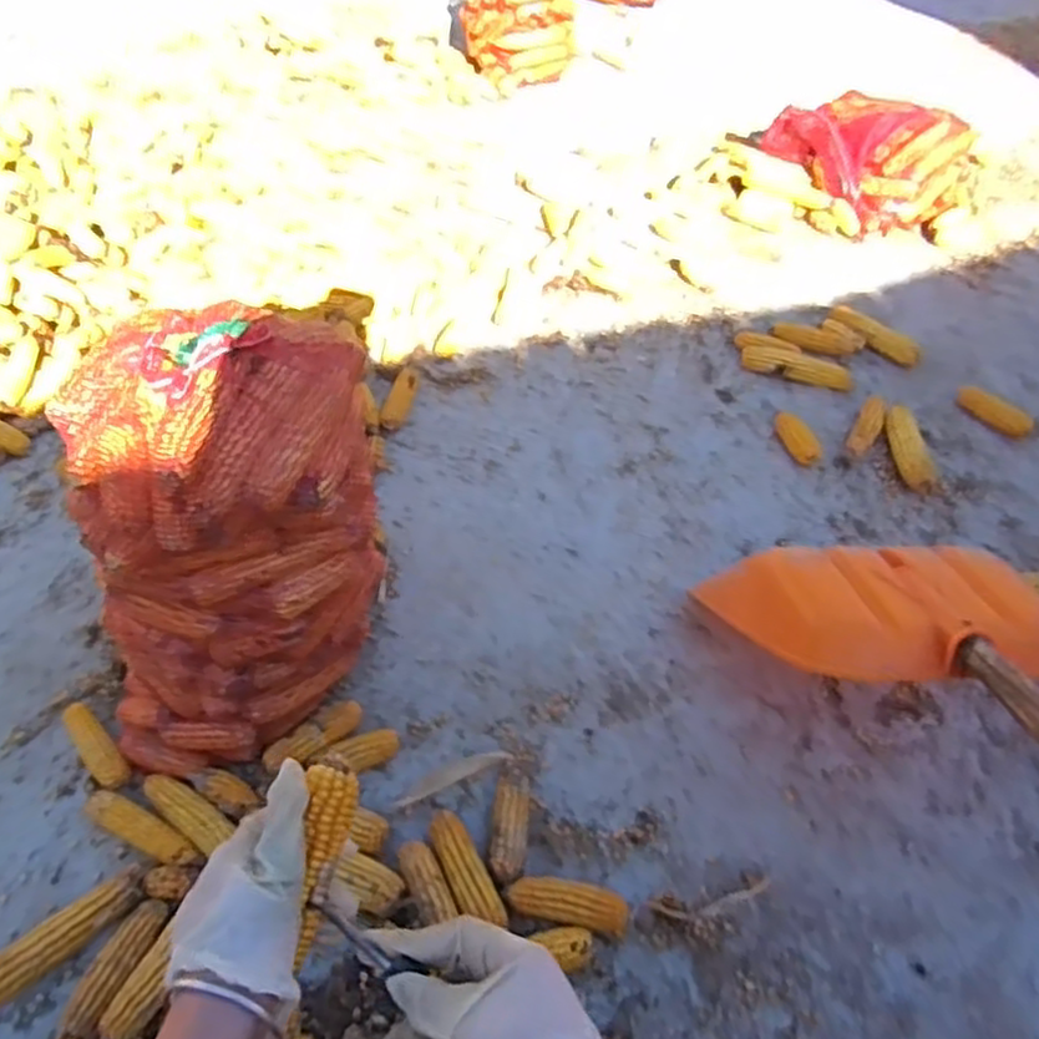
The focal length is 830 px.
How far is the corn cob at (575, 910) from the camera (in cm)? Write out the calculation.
Edges: (506, 888), (629, 917)
True size ≈ 14.0 cm
Size in the image = √((629 − 506)² + (917 − 888)²) = 126 px
Depth = focal length × true size / size in the image = 830 × 14.0 / 126 = 92.2 cm
